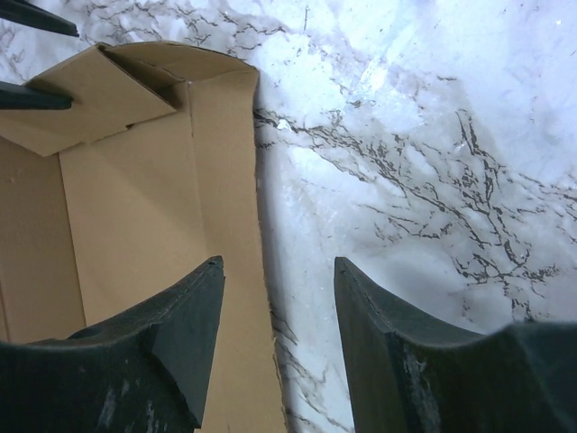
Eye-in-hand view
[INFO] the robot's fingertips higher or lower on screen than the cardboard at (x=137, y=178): lower
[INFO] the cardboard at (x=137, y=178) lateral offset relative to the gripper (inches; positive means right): -4.4
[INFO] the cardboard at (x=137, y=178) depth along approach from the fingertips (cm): 11.8
